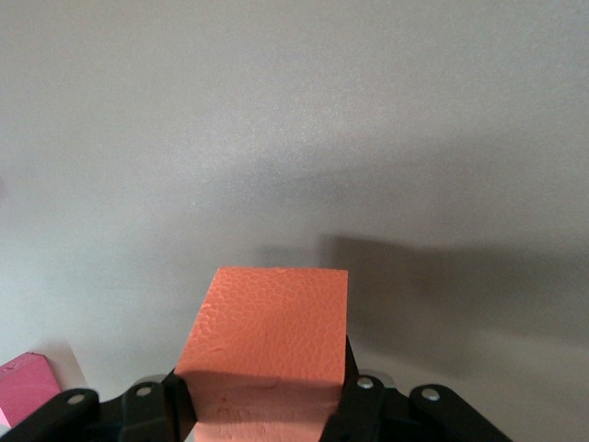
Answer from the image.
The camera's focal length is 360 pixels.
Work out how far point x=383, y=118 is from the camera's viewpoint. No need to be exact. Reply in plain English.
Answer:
16 cm.
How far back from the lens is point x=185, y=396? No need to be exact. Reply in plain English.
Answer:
Approximately 12 cm.
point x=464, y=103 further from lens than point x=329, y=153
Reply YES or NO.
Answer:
NO.
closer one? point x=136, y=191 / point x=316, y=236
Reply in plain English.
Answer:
Point x=316, y=236 sits closer.
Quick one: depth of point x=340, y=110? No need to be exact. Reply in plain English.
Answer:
Around 17 cm.
